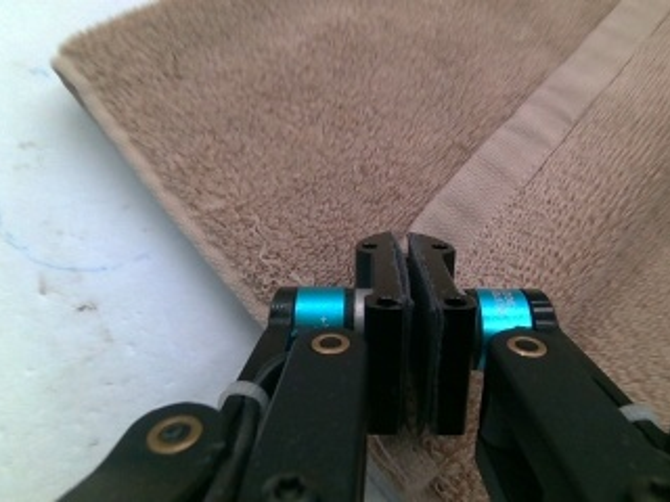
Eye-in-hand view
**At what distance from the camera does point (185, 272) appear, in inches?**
It's 5.1in away.

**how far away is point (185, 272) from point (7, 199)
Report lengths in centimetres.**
That's roughly 6.4cm.

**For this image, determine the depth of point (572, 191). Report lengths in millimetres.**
135mm or so.

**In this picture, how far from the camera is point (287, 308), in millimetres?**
Point (287, 308) sits about 85mm away.

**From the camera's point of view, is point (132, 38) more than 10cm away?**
Yes.

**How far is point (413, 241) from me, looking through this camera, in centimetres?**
Its depth is about 10.4cm.

